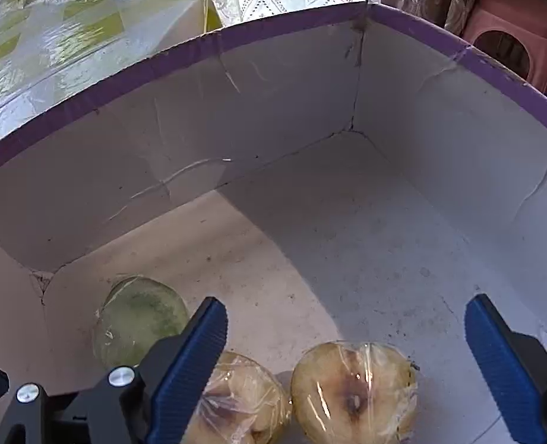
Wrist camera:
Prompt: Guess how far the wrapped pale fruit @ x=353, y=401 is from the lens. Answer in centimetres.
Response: 15.4 cm.

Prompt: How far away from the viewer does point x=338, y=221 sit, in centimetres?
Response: 24.5 cm.

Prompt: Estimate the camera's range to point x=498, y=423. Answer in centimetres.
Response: 15.3 cm.

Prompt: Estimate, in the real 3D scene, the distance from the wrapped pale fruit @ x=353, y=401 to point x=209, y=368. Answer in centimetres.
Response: 8.7 cm.

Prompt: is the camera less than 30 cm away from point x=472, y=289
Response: Yep.

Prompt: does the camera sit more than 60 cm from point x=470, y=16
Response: Yep.

